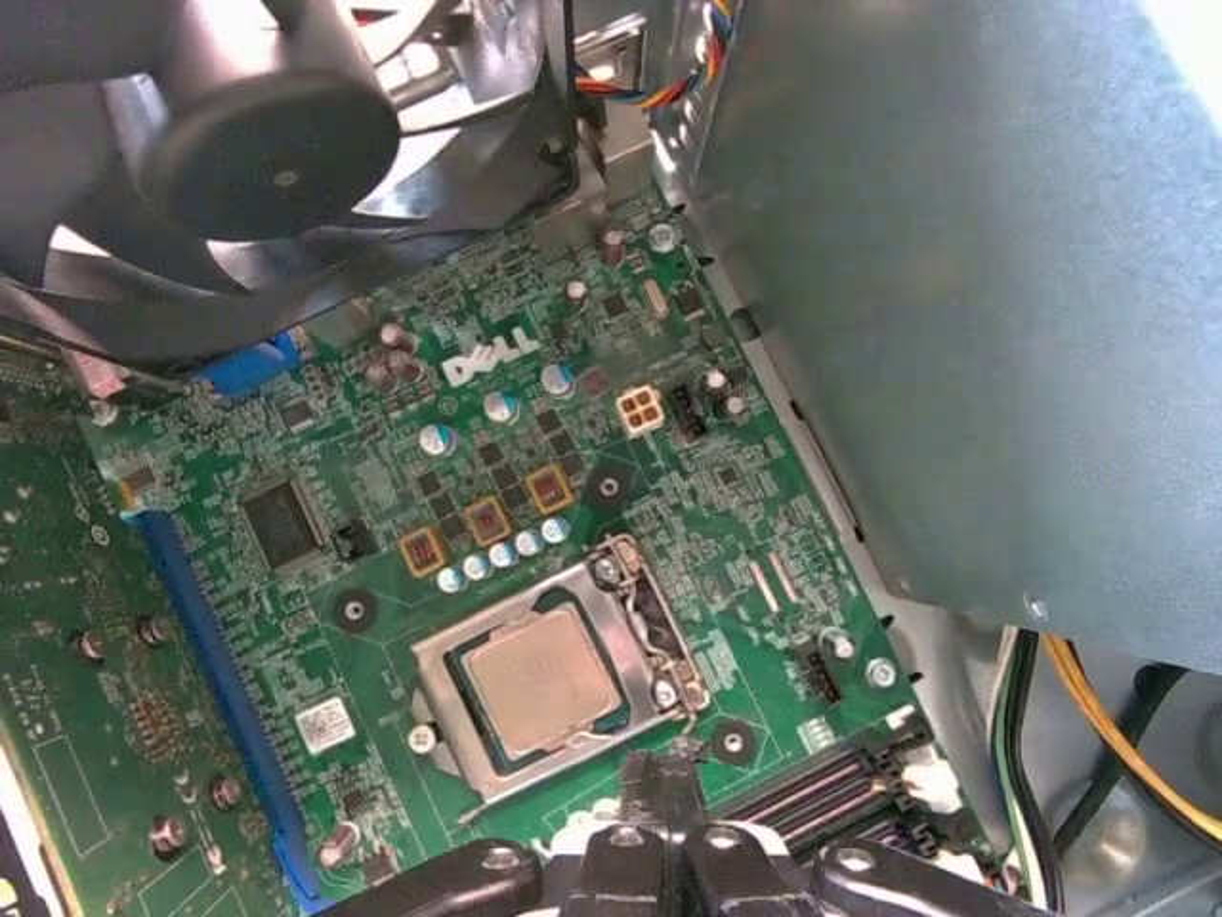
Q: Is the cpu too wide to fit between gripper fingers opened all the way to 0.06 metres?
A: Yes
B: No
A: B
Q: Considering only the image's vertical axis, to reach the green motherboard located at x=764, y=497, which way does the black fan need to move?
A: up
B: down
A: B
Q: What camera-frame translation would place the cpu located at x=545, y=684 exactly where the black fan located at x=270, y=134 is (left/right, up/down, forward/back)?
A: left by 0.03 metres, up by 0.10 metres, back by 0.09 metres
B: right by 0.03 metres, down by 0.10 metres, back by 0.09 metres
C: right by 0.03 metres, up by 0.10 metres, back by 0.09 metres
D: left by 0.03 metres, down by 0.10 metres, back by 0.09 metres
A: A
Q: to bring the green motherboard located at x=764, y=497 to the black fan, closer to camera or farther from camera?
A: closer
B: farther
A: A
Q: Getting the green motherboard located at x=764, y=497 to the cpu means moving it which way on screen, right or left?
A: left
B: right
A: A
